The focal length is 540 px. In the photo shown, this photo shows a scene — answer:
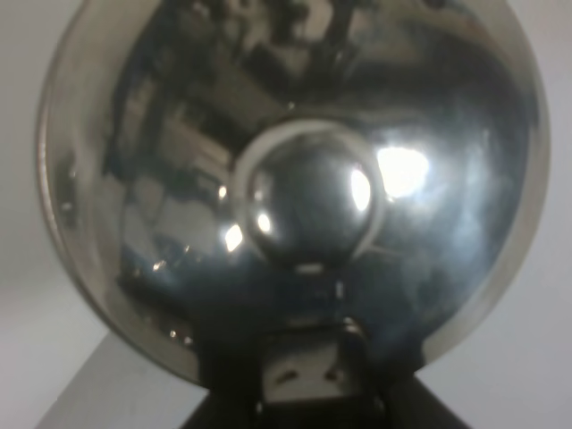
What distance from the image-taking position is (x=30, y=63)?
195 millimetres

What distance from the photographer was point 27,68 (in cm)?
19.6
